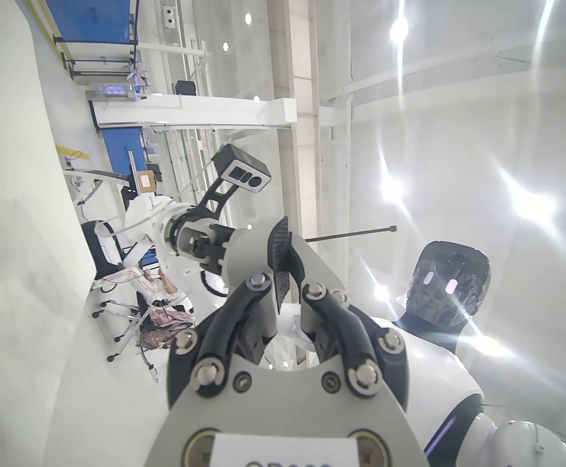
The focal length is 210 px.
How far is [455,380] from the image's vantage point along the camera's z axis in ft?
1.079

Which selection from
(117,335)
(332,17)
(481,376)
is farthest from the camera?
(332,17)

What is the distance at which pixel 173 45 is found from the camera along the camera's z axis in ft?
12.807

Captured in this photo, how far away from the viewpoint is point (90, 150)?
3105mm

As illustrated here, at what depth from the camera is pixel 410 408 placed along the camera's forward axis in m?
0.302

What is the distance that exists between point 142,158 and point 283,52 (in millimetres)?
3504

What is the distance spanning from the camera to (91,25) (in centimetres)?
232.4

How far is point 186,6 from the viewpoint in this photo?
3912mm

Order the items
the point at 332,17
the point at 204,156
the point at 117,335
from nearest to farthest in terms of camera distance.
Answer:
the point at 117,335 < the point at 332,17 < the point at 204,156

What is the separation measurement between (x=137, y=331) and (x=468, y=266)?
3.332 meters

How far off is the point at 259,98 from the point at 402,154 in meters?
3.220

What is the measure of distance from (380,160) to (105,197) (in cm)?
472.0

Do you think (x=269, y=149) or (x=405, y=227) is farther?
(x=269, y=149)

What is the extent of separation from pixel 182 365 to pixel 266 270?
4.9 cm

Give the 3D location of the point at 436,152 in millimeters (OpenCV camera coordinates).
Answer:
(2089, -1132, 2887)

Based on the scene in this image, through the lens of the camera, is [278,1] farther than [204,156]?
No

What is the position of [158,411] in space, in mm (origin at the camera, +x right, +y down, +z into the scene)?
(-1725, 2357, 2630)

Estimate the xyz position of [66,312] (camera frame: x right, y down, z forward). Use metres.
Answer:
(-0.362, 0.130, 0.320)

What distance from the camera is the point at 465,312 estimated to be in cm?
45.3

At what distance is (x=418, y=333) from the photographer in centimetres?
45.9

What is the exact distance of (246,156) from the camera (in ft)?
0.829

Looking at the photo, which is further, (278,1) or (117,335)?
(278,1)

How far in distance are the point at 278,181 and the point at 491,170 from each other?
3.683m
